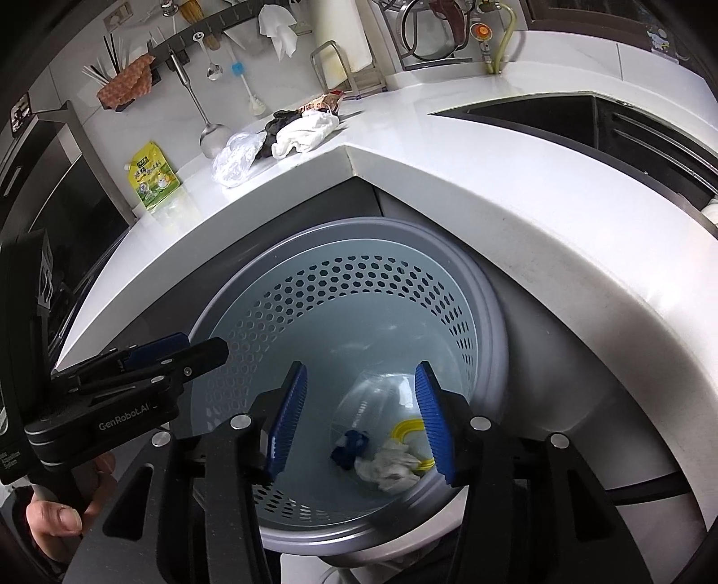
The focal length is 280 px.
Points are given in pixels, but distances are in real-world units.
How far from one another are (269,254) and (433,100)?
0.292 meters

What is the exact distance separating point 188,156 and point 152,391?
786mm

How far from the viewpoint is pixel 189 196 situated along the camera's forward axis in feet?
1.220

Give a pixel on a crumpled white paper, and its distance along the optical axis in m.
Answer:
[388, 465], 0.305 m

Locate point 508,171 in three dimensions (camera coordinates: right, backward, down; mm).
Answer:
(76, -114, -69)

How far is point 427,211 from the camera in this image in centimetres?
16.4

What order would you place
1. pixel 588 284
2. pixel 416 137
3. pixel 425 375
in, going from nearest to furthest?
pixel 588 284, pixel 425 375, pixel 416 137

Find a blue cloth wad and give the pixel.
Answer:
(350, 447)

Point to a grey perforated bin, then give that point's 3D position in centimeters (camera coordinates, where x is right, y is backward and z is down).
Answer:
[359, 288], at (-0.1, -30.4, -2.0)

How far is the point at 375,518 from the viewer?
0.323ft

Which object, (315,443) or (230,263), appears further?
(315,443)

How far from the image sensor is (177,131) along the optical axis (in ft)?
1.719

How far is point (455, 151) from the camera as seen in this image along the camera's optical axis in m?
0.145

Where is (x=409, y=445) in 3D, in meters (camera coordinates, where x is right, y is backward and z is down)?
(0.065, -0.331, 0.185)

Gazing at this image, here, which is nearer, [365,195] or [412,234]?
[412,234]

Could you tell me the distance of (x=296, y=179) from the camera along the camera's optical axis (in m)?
0.233

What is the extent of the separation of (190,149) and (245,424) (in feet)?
2.697

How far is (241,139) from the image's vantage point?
0.848ft

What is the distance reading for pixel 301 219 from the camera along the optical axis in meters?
0.267

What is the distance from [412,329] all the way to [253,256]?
0.191m
